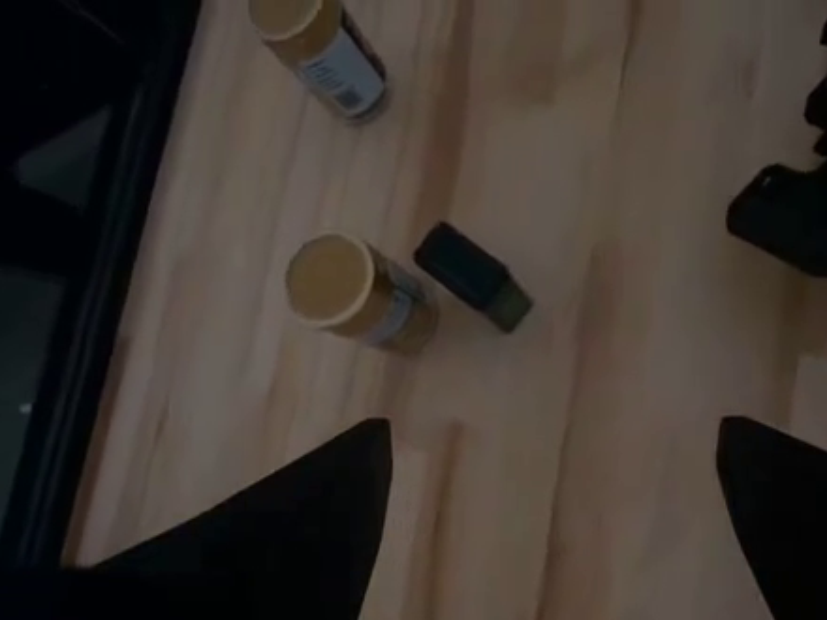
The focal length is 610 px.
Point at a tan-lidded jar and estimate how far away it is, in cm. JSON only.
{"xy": [359, 299], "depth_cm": 34.2}
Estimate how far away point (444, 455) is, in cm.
43.1
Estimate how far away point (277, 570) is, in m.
0.063
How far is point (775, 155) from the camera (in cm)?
41.0
